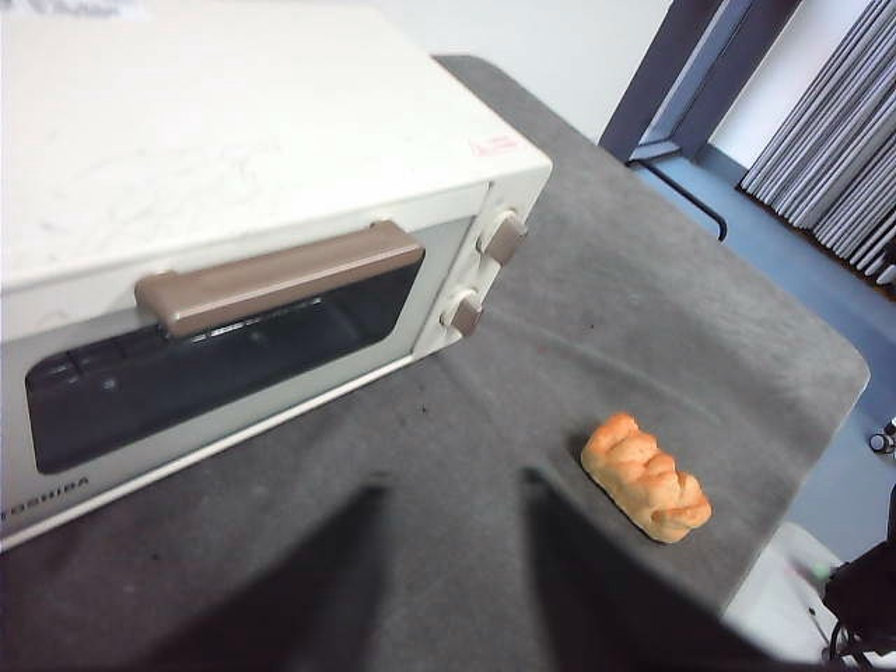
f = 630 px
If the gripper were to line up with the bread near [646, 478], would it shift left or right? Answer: right
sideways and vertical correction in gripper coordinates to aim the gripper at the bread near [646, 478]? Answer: right 14.4 centimeters, down 20.4 centimeters
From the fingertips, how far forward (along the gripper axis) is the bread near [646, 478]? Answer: 31.9 centimeters
